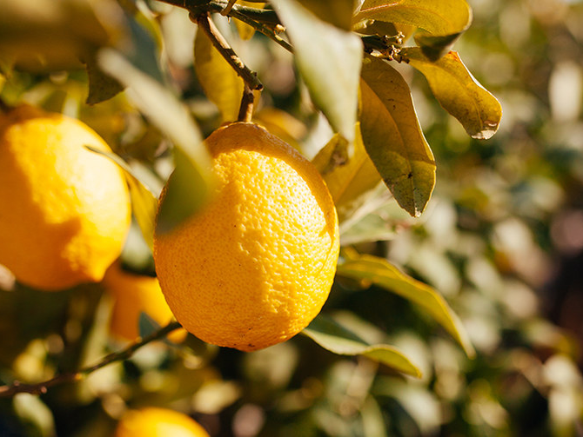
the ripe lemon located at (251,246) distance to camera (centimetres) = 27.7
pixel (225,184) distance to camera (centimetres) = 27.9
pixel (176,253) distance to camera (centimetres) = 28.0
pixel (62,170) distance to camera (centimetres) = 36.0
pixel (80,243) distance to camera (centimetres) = 36.2
